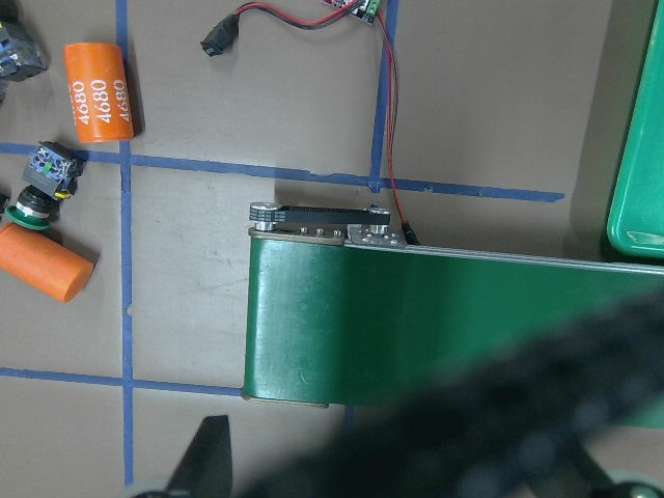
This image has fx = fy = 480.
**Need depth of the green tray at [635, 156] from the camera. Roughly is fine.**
43 centimetres.

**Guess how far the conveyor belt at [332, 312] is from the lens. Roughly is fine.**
43 centimetres.

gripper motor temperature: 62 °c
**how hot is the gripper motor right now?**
62 °c

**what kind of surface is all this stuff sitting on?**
it's on a flat greyish-brown surface marked with a grid of blue tape.

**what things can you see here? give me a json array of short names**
["green conveyor belt", "green tray", "orange cylinder with 4680 on it", "plain orange cylinder", "switch parts", "red and black wires", "black connector", "blue tape"]

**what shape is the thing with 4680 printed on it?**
it's a cylinder.

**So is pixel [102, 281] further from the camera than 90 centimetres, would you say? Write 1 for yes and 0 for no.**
0

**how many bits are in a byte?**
eight bits

